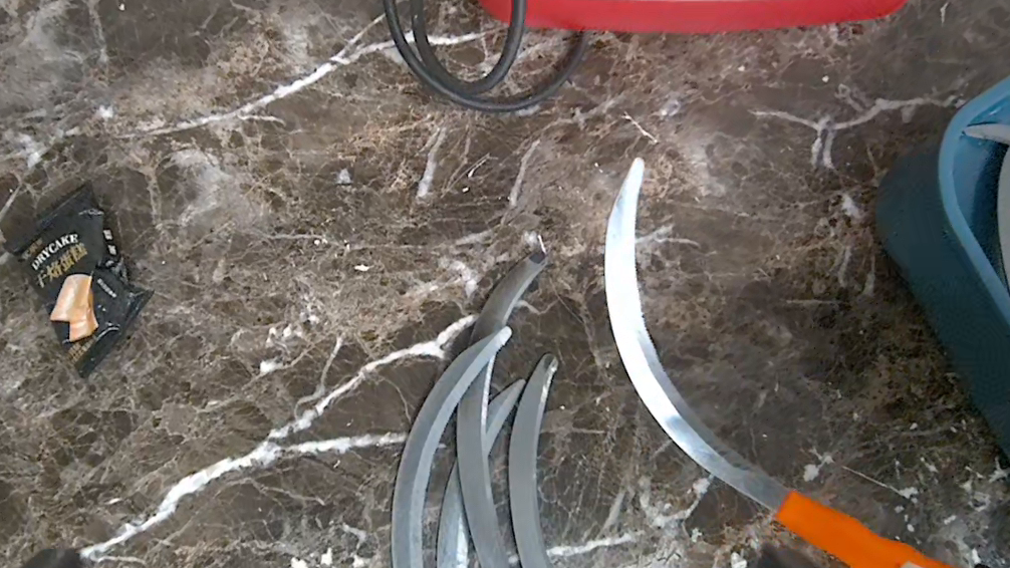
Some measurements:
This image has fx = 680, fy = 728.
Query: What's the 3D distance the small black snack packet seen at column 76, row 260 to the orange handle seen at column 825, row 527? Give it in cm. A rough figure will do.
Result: The distance is about 38 cm.
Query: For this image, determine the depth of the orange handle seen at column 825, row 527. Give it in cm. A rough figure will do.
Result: Maybe 31 cm.
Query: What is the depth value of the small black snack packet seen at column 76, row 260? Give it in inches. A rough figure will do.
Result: Estimated at 13 in.
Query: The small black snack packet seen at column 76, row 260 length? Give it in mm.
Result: 75 mm or so.
